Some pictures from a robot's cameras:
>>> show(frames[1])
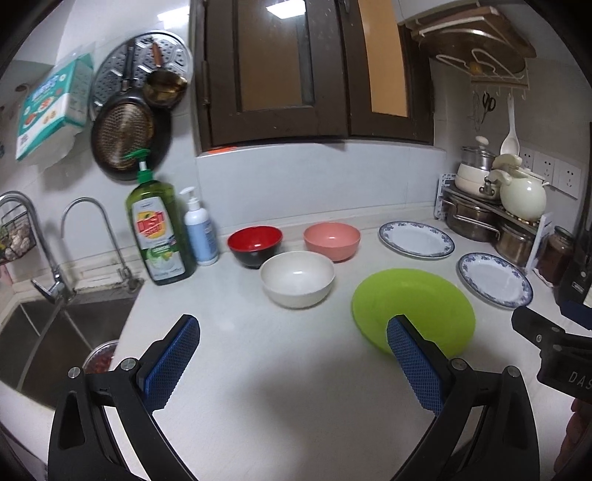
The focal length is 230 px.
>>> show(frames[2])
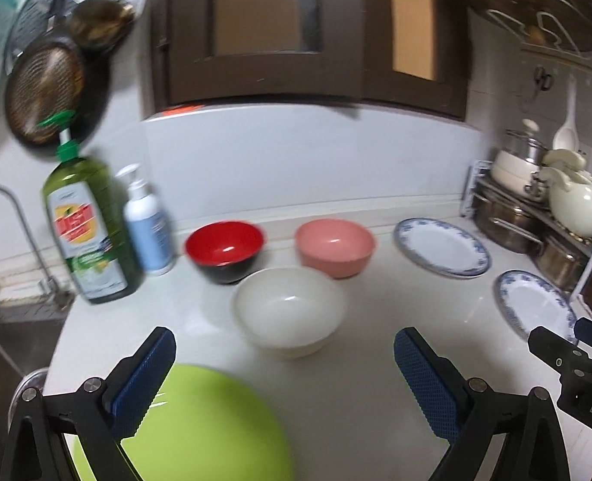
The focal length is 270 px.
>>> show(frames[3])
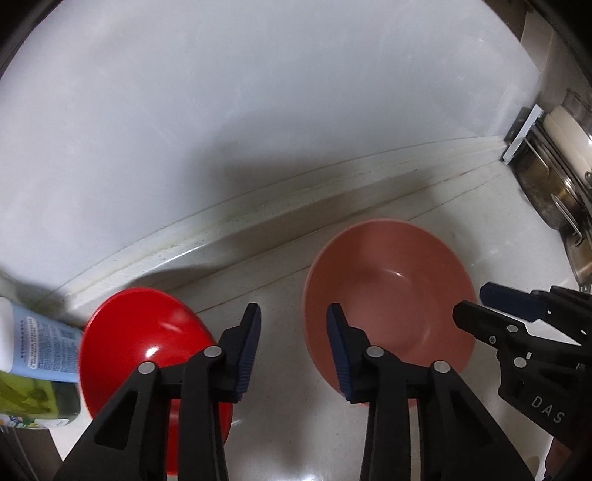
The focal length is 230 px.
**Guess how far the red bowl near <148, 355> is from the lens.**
Approximately 12.7 centimeters

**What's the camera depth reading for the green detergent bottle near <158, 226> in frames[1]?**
Approximately 36.7 centimeters

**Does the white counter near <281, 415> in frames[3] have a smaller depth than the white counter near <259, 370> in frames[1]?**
Yes

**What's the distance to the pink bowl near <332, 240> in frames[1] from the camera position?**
Approximately 51.0 centimeters

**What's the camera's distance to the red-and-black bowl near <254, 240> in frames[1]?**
Approximately 49.5 centimeters

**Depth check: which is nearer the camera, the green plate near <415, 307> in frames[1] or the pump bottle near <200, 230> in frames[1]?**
The green plate

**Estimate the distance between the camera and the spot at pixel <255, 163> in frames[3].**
Approximately 12.5 centimeters

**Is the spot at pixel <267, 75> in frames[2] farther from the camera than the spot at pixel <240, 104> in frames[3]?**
Yes

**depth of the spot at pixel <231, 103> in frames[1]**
Approximately 42.7 centimeters

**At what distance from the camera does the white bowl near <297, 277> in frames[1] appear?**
Approximately 40.5 centimeters

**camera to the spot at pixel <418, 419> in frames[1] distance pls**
Approximately 17.0 centimeters

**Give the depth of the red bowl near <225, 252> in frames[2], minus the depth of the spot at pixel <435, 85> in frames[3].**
28.4 centimeters

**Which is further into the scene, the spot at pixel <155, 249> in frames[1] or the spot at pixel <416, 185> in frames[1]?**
The spot at pixel <416, 185> in frames[1]

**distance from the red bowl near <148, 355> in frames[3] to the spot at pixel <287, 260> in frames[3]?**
Approximately 13.4 centimeters

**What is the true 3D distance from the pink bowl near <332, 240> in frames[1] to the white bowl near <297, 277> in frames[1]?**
Approximately 15.1 centimeters

